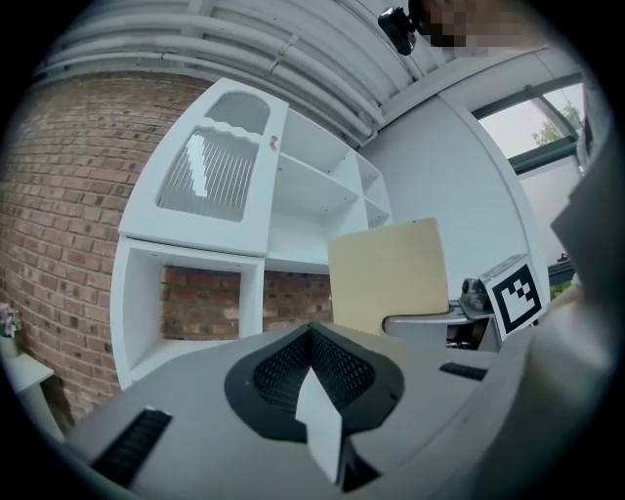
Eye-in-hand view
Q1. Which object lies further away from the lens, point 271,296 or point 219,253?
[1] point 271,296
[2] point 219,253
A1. [1]

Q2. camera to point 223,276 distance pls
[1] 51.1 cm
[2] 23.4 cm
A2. [1]

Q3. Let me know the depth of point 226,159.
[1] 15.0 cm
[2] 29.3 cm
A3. [2]

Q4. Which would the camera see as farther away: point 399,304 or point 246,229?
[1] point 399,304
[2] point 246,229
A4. [2]

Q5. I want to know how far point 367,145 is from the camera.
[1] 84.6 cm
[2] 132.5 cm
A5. [2]

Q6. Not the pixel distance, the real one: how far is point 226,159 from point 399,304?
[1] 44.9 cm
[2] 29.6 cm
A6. [1]

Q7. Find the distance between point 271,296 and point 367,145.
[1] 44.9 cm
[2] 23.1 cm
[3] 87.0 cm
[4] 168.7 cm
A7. [4]

